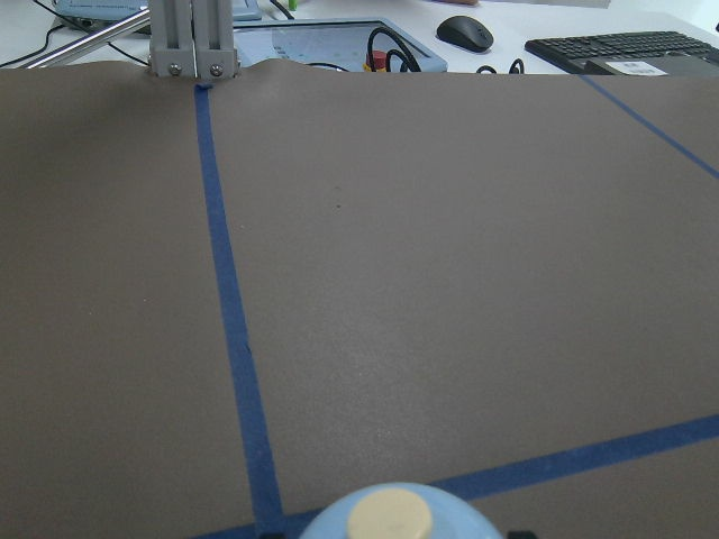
Question: Tell me the distance from the viewpoint to the surface at (582, 92). I need it in millimeters. No need to be exact. Number only.
Answer: 520

Question: Depth estimate for the surface at (203, 147), please. I need it in millimeters. No need to be exact. Number only.
Answer: 355

Question: how far away is the surface at (582, 92) from the surface at (470, 172)
I need it in millimeters. No need to be exact. Number only.
Answer: 230

Question: The surface at (470, 172) — depth? I need it in millimeters. No need to be exact. Number only.
Answer: 375

Question: Depth estimate for the surface at (472, 391), please. I need it in millimeters. No need to be exact. Number only.
Answer: 230

